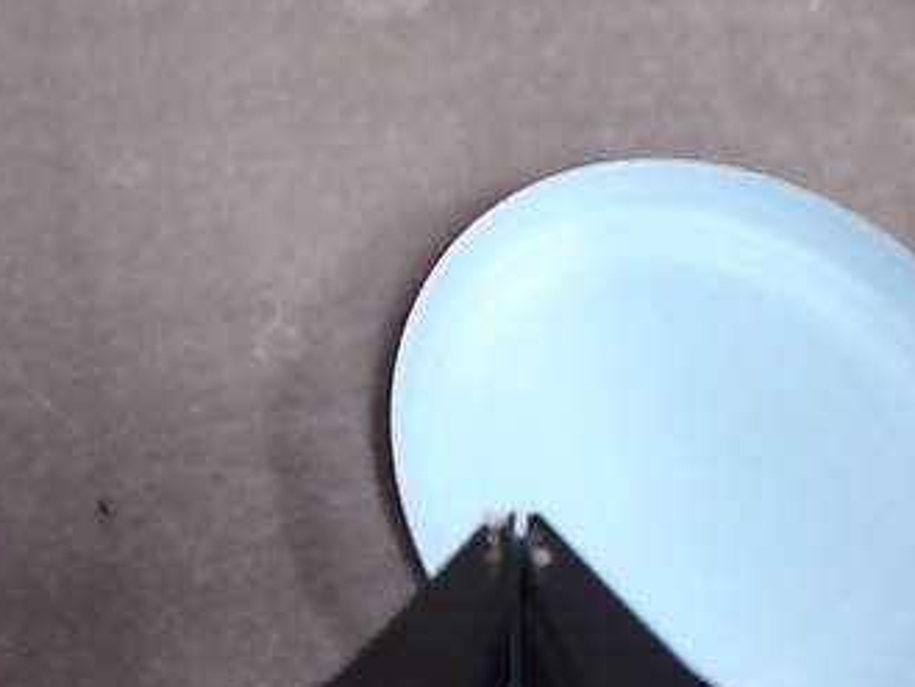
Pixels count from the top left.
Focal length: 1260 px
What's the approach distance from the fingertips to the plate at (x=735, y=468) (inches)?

8.7 in

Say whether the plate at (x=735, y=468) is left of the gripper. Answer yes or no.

no

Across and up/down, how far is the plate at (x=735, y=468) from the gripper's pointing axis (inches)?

right by 2.6 in, down by 4.2 in

